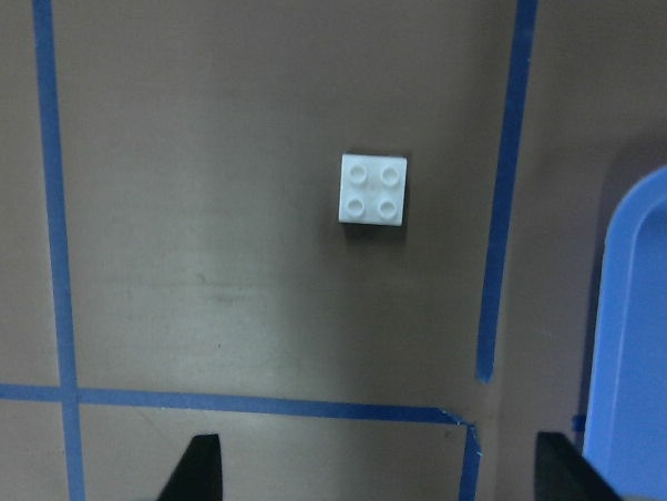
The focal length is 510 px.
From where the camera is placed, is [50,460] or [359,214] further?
[50,460]

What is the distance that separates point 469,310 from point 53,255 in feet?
0.766

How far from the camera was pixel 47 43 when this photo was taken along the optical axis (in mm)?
264

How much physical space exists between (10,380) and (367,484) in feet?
0.726

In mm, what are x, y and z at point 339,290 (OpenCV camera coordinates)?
(3, 23, 287)

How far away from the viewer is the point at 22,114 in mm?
272

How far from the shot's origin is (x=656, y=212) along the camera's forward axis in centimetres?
26.6

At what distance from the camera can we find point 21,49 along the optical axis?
0.871 ft

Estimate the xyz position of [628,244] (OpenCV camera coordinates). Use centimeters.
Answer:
(14.0, -0.3, 24.2)

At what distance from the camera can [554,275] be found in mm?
278

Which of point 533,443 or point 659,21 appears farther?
point 533,443

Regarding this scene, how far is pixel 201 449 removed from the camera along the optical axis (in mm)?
133

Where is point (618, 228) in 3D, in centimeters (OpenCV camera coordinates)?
(13.4, -1.0, 24.0)

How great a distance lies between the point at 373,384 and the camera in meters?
0.297

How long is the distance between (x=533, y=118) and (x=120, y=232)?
22.8 cm

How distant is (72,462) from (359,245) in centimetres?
22.1

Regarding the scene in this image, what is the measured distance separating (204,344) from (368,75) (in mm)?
173

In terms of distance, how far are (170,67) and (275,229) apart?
99 millimetres

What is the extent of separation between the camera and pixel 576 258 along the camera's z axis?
27.6 cm

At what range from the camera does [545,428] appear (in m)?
0.298

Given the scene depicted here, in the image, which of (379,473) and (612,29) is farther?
(379,473)
